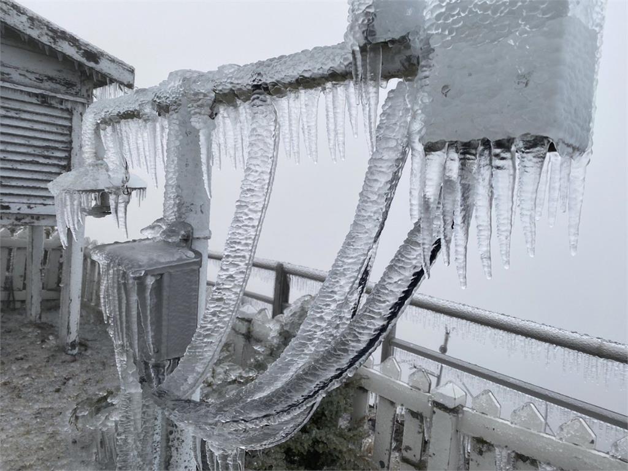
Between the metal electrical box seen at x=160, y=293 and the ice-encrusted beam seen at x=313, y=70, the lens is nearest to the ice-encrusted beam.
Relative to the camera, the ice-covered support post seen at x=197, y=217 sits at a depth of 2.10 meters.
Along its longest axis, the metal electrical box seen at x=160, y=293 measures 0.45 meters.
From the image, the width of the metal electrical box seen at x=160, y=293 is estimated at 0.27 meters.
The ice-encrusted beam seen at x=313, y=70 measures 0.12 meters across.
The breadth of the ice-covered support post seen at x=197, y=217 is about 0.17 meters.
